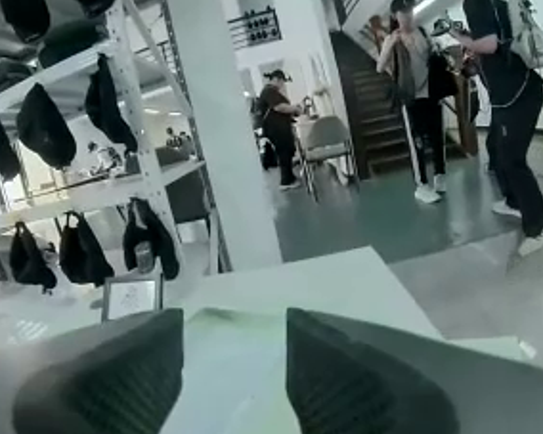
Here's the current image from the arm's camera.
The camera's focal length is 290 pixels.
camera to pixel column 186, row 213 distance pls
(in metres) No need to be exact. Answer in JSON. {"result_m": 1.5}
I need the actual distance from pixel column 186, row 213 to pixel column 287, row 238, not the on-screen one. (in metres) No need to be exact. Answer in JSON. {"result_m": 0.9}
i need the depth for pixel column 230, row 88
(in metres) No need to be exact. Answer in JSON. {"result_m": 1.1}
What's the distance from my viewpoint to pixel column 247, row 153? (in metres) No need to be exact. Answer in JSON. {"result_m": 1.2}
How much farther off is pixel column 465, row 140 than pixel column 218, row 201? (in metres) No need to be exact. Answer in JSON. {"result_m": 1.7}
